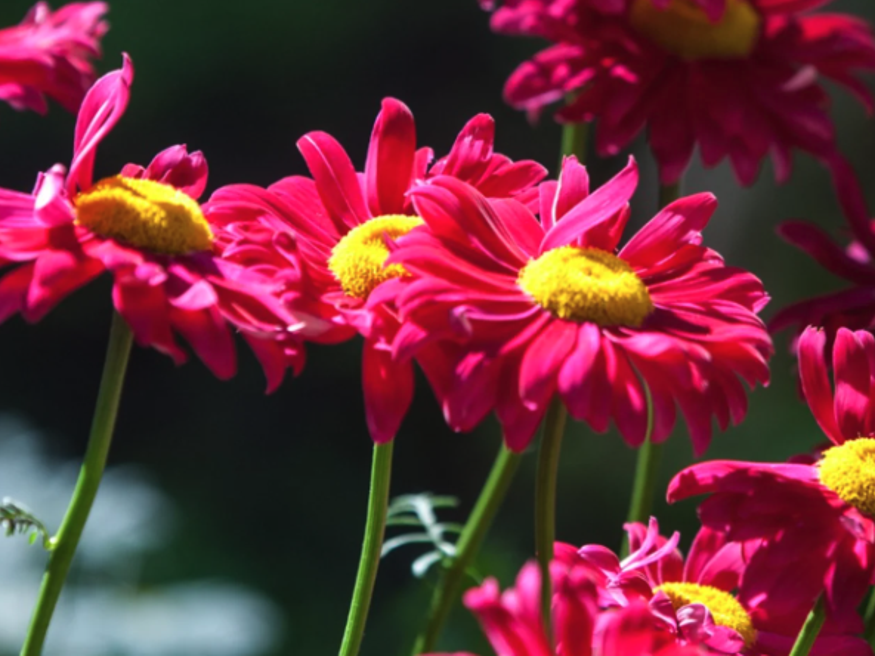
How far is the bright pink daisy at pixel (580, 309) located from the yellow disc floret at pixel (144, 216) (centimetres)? 7.1 cm.
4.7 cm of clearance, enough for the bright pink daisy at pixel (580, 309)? No.
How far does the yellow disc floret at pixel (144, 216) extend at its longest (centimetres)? 2.2 cm.
